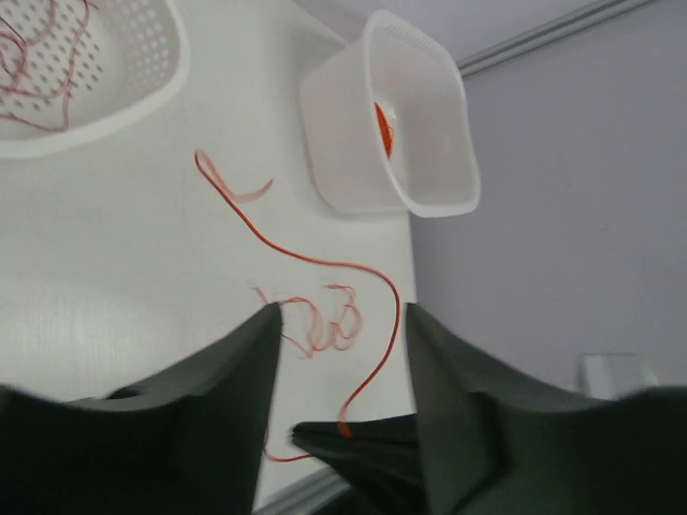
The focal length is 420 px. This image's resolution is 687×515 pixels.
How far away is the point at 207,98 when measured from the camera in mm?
508

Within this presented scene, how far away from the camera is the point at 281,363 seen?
1.789ft

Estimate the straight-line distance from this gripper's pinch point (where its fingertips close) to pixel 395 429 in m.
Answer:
0.116

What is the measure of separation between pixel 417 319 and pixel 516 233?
2.467ft

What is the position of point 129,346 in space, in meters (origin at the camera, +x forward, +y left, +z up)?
(0.398, 0.207, -0.078)

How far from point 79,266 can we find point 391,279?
521 mm

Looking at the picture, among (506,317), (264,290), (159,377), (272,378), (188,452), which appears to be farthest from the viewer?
(506,317)

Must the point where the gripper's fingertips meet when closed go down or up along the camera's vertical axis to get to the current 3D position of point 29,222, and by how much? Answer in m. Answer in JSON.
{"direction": "up", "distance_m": 0.052}

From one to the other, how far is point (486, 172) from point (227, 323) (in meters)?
0.613

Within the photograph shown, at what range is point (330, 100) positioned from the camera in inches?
22.99

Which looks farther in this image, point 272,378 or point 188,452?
point 272,378

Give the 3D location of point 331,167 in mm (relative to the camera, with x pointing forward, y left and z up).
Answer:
(605, 22, 138)

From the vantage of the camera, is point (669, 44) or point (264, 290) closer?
point (264, 290)

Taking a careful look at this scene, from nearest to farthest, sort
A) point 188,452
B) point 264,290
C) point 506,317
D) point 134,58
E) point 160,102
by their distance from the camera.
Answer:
point 188,452
point 160,102
point 134,58
point 264,290
point 506,317

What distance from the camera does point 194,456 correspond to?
0.214ft

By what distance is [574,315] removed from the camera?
2.429ft

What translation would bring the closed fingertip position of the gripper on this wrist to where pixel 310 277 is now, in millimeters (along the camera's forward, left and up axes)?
(460, 50, -2)

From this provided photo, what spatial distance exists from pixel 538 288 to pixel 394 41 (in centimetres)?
49.8

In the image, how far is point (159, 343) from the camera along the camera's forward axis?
1.380 ft

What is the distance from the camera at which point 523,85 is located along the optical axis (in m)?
0.816

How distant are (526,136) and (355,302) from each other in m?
0.468

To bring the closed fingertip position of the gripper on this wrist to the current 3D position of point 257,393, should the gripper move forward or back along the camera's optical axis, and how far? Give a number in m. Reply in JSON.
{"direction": "back", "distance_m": 0.042}

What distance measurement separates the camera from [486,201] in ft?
2.780

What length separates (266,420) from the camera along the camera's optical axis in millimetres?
124

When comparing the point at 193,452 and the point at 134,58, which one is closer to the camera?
the point at 193,452

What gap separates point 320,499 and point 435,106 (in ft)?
2.315

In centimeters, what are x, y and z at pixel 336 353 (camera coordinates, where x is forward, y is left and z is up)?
(63.4, 1.5, -13.4)
